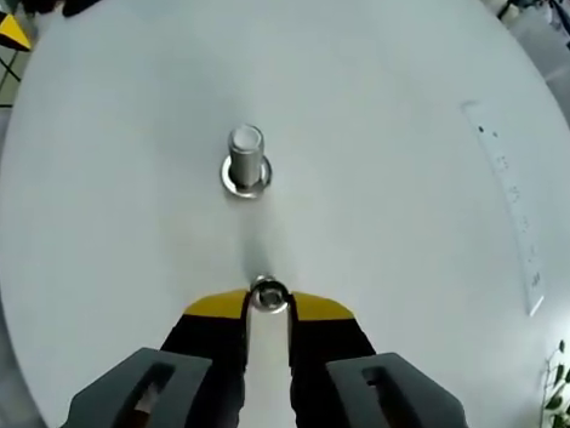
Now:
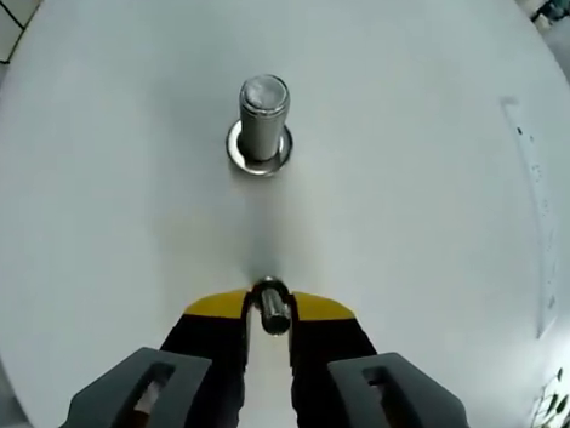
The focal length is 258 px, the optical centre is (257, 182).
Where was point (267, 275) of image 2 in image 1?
[265, 275]
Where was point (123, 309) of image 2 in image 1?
[145, 318]
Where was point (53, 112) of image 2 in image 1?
[63, 154]
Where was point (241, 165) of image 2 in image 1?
[233, 190]
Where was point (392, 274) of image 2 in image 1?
[366, 266]
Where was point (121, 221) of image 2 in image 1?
[138, 244]
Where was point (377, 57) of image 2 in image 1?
[340, 84]
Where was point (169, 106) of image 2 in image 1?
[168, 146]
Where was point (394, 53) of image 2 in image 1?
[355, 78]
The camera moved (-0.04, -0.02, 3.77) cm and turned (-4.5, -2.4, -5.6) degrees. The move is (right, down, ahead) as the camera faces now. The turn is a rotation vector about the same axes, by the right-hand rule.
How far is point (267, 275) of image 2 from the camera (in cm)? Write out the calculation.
Match in image 1: (265, 275)
Lens distortion: small
Without the rotation = (265, 275) rotated by (4.5, 2.4, 5.6) degrees = (268, 254)
Shift in y = 254 - 275 = -21 px
Pixels from centre = 254 - 182 = 72 px
Depth = (focal length * move down - pixels from centre * move ahead) / shift = (258 * (-0.02) - 72 * 3.77) / (-21) = (-5.16 - 271.44) / (-21) = -276.6 / (-21) = 13.2 cm
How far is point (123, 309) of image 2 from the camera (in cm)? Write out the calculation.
Match in image 1: (145, 318)
Lens distortion: too large to triangulate
Estimated depth ≈ 12.9 cm
